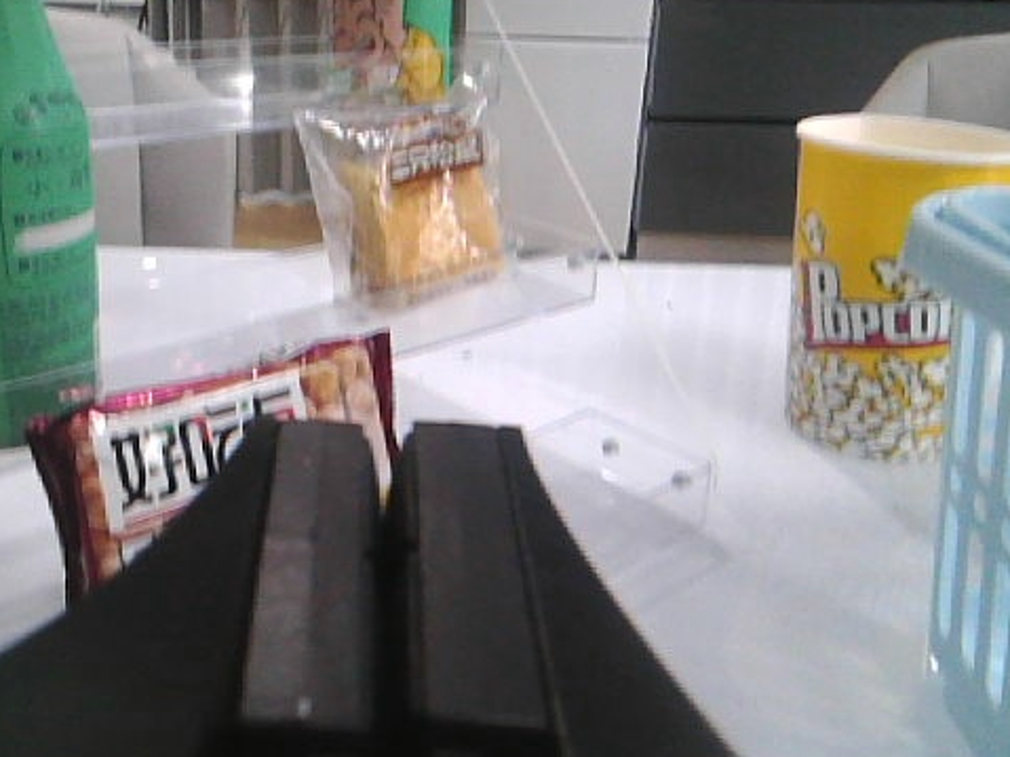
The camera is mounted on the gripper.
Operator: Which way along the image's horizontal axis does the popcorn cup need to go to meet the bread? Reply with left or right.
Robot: left
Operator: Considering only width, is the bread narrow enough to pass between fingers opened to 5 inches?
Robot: yes
